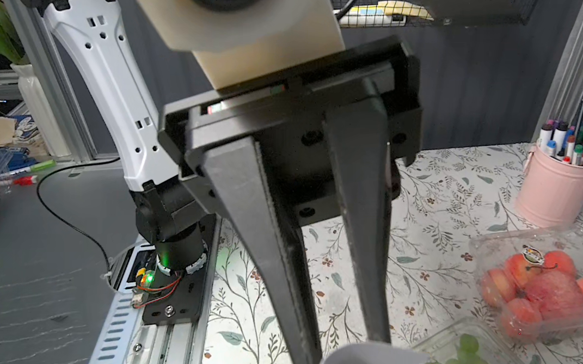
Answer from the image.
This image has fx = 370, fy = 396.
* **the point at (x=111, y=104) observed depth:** 41.9 centimetres
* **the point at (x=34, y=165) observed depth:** 76.7 centimetres
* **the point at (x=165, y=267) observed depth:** 52.4 centimetres
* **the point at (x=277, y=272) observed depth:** 12.6 centimetres
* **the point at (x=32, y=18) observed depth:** 66.9 centimetres
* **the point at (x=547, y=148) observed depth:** 52.3 centimetres
